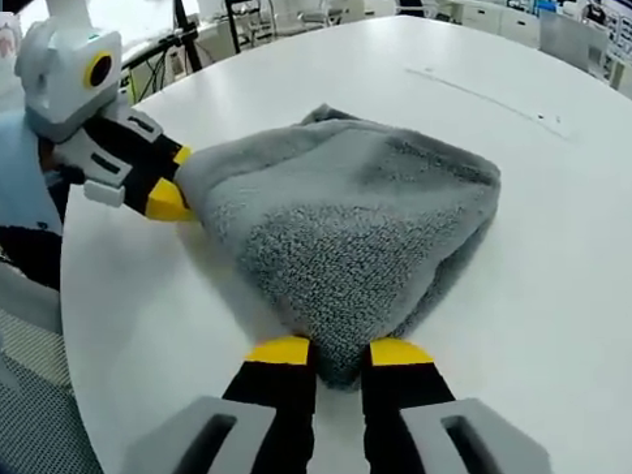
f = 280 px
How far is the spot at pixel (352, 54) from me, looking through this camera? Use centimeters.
roughly 45 centimeters

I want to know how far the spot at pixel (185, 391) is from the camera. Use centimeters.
roughly 14 centimeters

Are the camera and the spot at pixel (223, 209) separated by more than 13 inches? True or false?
false

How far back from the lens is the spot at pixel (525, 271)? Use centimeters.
roughly 15 centimeters

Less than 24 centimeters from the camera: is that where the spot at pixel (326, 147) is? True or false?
true

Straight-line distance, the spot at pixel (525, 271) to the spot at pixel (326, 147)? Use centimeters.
roughly 16 centimeters

